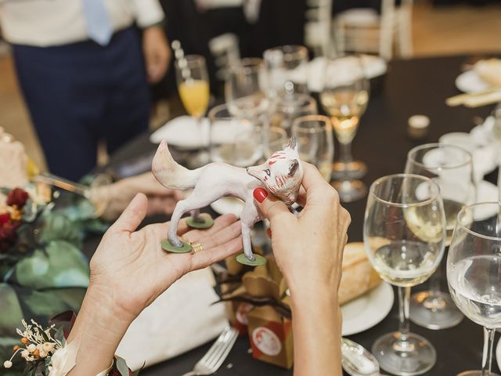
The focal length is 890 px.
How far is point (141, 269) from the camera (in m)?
0.99
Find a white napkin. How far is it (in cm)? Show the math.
Position in the image: (175, 322)
Endpoints: (125, 359), (214, 291)
Apparent size = √((214 − 125)² + (359 − 291)²) = 112 px
True size ≈ 14.0 cm
Distance from the camera = focal length × true size / apparent size = 890 × 14.0 / 112 = 111.2 cm
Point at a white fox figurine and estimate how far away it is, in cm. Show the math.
Position in the image: (228, 185)
Endpoints: (161, 183), (302, 178)
Apparent size = √((302 − 161)² + (183 − 178)²) = 141 px
True size ≈ 15.4 cm
Distance from the camera = focal length × true size / apparent size = 890 × 15.4 / 141 = 97.2 cm
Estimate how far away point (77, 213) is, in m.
1.32
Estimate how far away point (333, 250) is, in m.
0.93
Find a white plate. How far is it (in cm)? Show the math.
Position in the image: (367, 309)
Endpoints: (342, 330), (392, 289)
Apparent size = √((392 − 342)² + (330 − 289)²) = 65 px
True size ≈ 8.1 cm
Distance from the camera = focal length × true size / apparent size = 890 × 8.1 / 65 = 110.9 cm
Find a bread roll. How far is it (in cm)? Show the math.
Position in the image: (356, 273)
Endpoints: (354, 298), (358, 242)
Apparent size = √((358 − 354)² + (298 − 242)²) = 56 px
True size ≈ 7.1 cm
Distance from the camera = focal length × true size / apparent size = 890 × 7.1 / 56 = 112.8 cm
